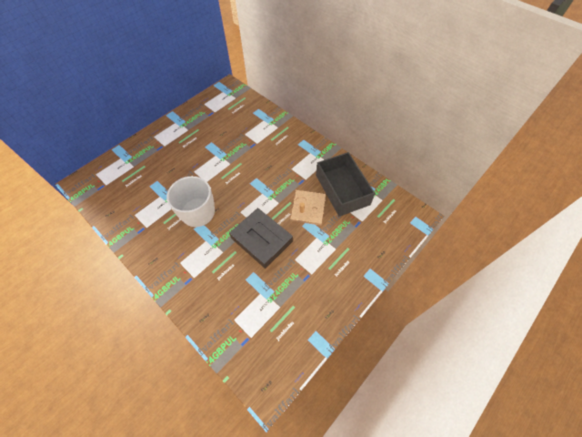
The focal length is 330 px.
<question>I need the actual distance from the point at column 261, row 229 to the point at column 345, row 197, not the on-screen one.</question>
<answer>27.3 cm</answer>
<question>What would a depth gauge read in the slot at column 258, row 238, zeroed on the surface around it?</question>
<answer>0.9 cm</answer>
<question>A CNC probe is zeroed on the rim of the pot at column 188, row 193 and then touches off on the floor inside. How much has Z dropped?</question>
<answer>9.0 cm</answer>
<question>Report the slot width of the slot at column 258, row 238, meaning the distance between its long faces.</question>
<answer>2.0 cm</answer>
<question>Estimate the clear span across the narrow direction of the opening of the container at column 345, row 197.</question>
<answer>9.7 cm</answer>
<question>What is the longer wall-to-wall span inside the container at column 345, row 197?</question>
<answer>15.5 cm</answer>
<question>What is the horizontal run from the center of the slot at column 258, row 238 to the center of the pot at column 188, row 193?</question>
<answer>21.0 cm</answer>
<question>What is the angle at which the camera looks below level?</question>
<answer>60°</answer>
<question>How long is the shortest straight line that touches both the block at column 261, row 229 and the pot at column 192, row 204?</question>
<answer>8.0 cm</answer>
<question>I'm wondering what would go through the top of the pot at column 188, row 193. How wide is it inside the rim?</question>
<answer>10.7 cm</answer>
